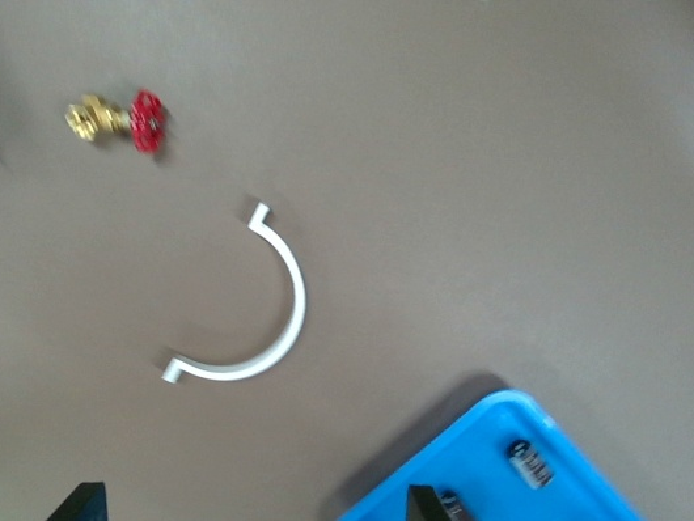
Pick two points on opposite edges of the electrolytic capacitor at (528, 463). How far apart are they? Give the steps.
True span ≈ 5.8 cm
Endpoints: (513, 442), (545, 485)
Span in pixels = √((545 - 513)² + (485 - 442)²) = 54 px
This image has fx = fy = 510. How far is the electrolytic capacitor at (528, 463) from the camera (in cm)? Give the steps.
Depth = focal length · true span / span in pixels = 510 · 5.8 / 54 = 54.8 cm
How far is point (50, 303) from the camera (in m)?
0.506
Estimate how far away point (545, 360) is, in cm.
53.8
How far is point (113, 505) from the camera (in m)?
0.565
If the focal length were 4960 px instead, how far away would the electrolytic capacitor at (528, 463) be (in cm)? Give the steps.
Depth = focal length · true span / span in pixels = 4960 · 5.8 / 54 = 532.7 cm
